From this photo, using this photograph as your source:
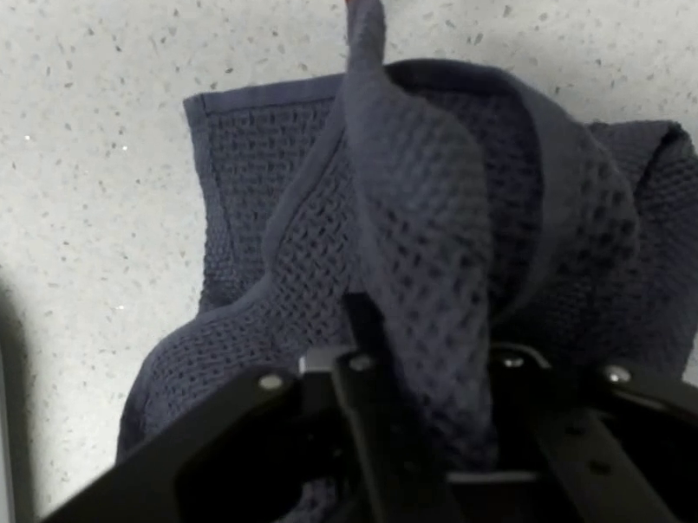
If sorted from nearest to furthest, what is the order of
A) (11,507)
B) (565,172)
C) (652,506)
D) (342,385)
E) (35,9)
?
(652,506), (342,385), (565,172), (35,9), (11,507)

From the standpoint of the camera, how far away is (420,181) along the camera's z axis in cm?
12.5

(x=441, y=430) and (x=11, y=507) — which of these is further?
(x=11, y=507)

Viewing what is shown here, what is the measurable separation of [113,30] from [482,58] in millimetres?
134

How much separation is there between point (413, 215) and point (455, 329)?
23 millimetres

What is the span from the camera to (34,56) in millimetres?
230

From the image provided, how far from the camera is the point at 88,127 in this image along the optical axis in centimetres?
23.8

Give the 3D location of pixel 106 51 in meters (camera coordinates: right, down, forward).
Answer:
(-0.091, -0.079, 0.229)

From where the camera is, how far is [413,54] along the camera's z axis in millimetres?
226

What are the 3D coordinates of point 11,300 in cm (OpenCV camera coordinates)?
(-14.6, 1.7, 26.0)

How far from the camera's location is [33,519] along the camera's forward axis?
0.969ft

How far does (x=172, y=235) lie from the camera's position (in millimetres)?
251

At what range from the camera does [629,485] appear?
0.088 meters

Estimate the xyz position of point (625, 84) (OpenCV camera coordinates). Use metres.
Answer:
(0.095, -0.061, 0.230)

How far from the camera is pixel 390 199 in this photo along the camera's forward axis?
12.8 centimetres

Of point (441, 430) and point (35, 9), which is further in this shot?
point (35, 9)

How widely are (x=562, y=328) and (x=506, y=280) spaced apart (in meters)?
0.022

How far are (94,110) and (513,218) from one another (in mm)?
167

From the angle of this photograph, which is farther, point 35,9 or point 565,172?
point 35,9

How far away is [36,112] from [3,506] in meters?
0.178

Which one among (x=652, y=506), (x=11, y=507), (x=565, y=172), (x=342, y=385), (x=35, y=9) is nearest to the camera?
(x=652, y=506)

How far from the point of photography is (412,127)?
13.0 cm

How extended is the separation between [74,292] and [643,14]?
23.8 centimetres
